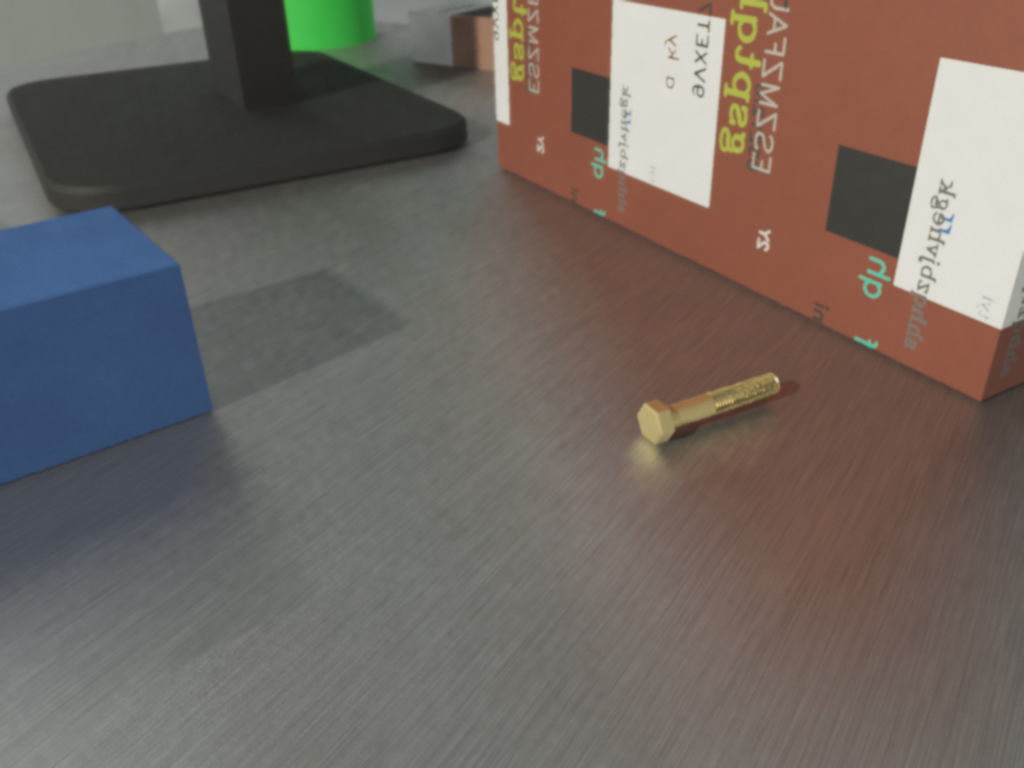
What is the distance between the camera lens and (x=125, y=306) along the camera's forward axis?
0.181m

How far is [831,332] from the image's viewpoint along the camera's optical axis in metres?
0.227

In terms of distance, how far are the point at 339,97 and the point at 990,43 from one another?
1.024 ft

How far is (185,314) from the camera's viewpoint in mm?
189

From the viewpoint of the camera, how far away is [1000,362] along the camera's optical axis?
0.193 m

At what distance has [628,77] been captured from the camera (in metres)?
0.270

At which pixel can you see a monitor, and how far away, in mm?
(220, 121), 389 mm

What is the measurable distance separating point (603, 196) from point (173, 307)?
0.517ft

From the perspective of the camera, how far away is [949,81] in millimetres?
182

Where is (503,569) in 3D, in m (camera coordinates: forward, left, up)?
(0.155, 0.001, -0.032)

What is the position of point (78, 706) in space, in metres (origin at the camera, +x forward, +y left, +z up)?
(0.132, 0.064, -0.047)

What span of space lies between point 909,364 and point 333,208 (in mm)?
198

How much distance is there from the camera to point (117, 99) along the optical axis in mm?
431

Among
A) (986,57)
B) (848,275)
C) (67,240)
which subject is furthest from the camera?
(848,275)

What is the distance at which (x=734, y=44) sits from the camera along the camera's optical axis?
0.229 meters

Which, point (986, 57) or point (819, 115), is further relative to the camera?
point (819, 115)

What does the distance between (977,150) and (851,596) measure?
0.316 feet

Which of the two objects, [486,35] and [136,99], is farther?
[486,35]
